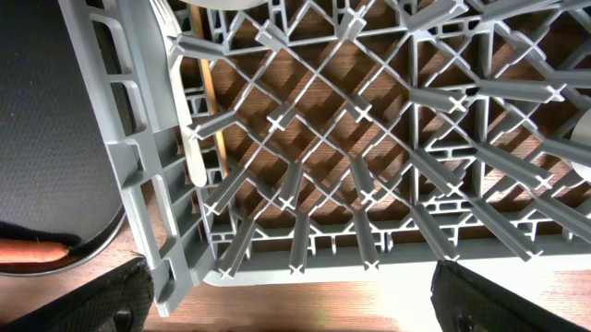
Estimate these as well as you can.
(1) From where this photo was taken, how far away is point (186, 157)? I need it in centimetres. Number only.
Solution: 26.8
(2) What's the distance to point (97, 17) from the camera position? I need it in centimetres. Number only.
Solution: 18.6
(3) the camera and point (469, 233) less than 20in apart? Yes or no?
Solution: yes
